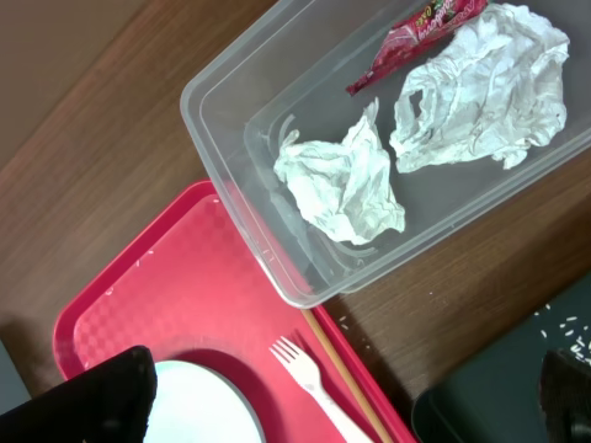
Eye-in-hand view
The fork lies ahead of the gripper tips, along the gripper axis, by 20.4 centimetres.
The gripper is lined up with the red wrapper once it moves 5.4 centimetres to the right and 7.6 centimetres up.
Looking down the gripper's axis, the fingertips are behind the red wrapper by 27.7 centimetres.
